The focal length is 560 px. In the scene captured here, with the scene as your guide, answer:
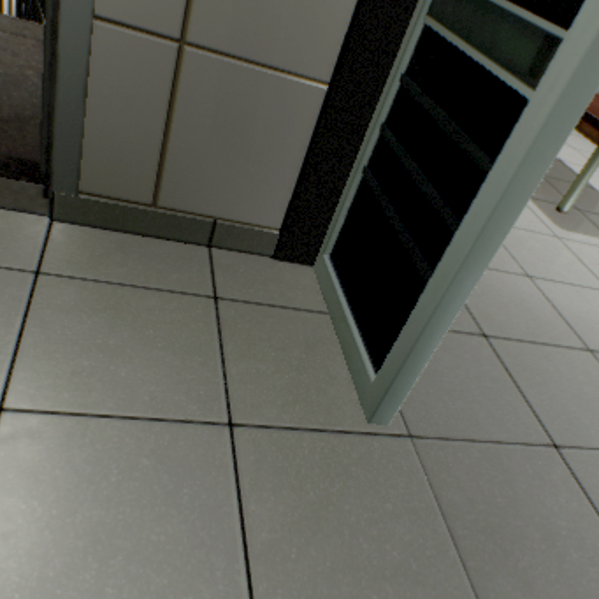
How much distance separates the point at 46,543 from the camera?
0.98 metres

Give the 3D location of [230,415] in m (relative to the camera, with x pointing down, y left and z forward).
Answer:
(0.29, 0.17, 1.36)

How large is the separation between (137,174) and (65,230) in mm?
285

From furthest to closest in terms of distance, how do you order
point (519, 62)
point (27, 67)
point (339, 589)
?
point (27, 67), point (519, 62), point (339, 589)

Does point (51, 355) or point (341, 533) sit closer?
point (341, 533)

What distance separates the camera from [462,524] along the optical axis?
1315 mm

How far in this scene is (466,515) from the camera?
1.34 meters

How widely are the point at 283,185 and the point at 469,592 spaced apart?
1289mm

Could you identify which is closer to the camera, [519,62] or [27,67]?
[519,62]

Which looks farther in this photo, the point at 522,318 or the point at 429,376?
the point at 522,318

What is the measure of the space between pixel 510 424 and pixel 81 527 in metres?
1.24

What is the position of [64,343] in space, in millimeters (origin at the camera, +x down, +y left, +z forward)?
(112, 583, 1377)

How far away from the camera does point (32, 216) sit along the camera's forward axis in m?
1.76

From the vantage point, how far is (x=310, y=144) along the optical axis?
179cm

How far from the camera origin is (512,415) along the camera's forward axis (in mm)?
1721

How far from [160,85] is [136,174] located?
283mm

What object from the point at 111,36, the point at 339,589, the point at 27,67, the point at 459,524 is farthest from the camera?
the point at 27,67

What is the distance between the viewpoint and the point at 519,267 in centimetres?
265

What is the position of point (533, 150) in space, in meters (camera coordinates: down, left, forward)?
(-0.27, -0.43, 1.07)

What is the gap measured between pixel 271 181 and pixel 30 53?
1.78 meters

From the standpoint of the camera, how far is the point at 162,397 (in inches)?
52.6

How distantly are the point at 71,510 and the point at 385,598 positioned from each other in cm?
64

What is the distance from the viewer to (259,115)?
1.71m
